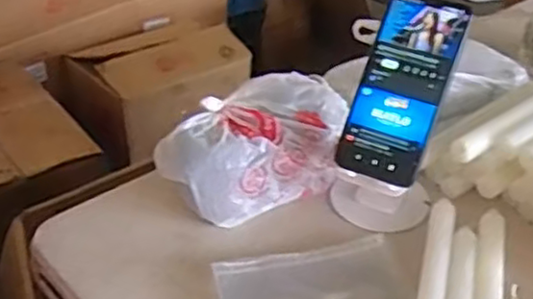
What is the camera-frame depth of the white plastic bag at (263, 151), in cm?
64.1
